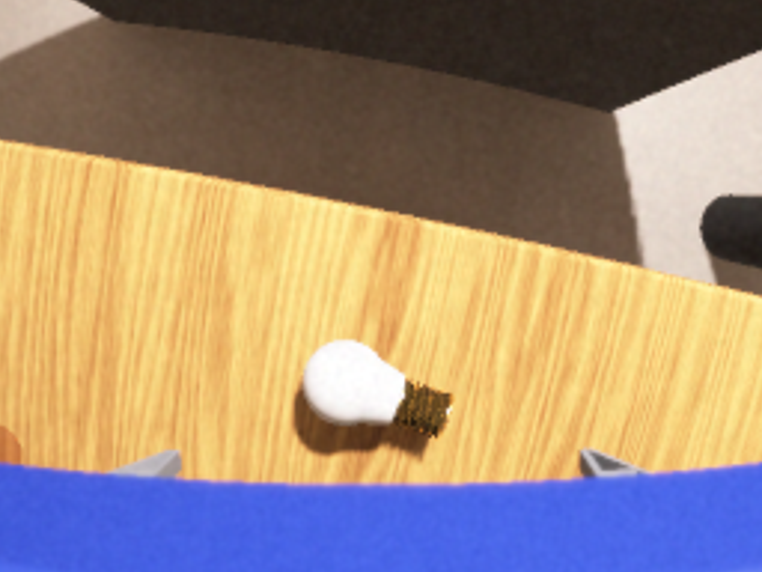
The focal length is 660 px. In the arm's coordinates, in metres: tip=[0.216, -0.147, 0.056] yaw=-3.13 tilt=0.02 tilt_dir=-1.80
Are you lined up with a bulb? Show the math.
Bulb: at (370, 391)
Going straight down, the gripper lands at: (393, 350)
Error right in the picture ~ -0.006 m
Error up in the picture ~ -0.007 m
Picture right, in the arm's axes = (cos(yaw), sin(yaw)) = (cos(-3.13), sin(-3.13)) = (-1.000, -0.012)
Picture up, in the arm's axes = (-sin(yaw), cos(yaw)) = (0.012, -1.000)
Move = error right * picture right + error up * picture up = -0.006 * (-1.000, -0.012) + (-0.007) * (0.012, -1.000) = (0.006, 0.007) m
Goal = tip + move = (0.216, -0.147) + (0.006, 0.007) = (0.222, -0.140) m
Distance to move = sqrt(0.006**2 + 0.007**2) = 0.009 m
Lined up (within 0.02 m)? 0.009 < 0.02, so yes
